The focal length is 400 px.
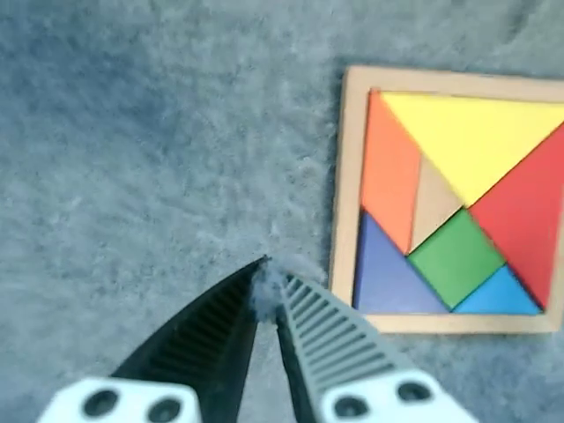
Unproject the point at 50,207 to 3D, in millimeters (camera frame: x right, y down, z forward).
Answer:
(-103, -2, 178)

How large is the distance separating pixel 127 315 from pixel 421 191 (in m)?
0.149

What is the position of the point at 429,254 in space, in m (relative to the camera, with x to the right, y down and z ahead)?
(0.070, 0.020, 0.190)

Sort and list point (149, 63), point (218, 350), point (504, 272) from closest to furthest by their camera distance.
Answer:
point (218, 350)
point (149, 63)
point (504, 272)

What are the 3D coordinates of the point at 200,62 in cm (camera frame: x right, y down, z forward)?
(-3.6, -6.6, 17.6)

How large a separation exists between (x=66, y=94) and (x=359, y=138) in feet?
0.424

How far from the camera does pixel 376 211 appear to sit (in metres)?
0.185

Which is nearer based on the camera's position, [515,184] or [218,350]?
[218,350]

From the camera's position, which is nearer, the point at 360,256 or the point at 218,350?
the point at 218,350

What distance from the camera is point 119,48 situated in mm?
171

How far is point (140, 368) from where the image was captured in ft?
0.267

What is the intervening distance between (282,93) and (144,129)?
0.210 ft

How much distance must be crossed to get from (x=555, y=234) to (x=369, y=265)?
3.67 inches

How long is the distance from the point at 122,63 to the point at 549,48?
0.199 m

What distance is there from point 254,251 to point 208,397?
0.112m

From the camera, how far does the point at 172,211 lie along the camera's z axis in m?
0.184

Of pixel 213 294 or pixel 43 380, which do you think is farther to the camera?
pixel 43 380

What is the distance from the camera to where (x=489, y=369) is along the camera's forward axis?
8.32 inches

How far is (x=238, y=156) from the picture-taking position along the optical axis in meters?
0.183

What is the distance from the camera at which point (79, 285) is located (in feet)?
0.602

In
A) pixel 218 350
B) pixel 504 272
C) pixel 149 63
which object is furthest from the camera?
pixel 504 272

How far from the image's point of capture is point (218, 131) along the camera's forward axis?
181 mm

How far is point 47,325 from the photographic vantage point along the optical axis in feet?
0.604
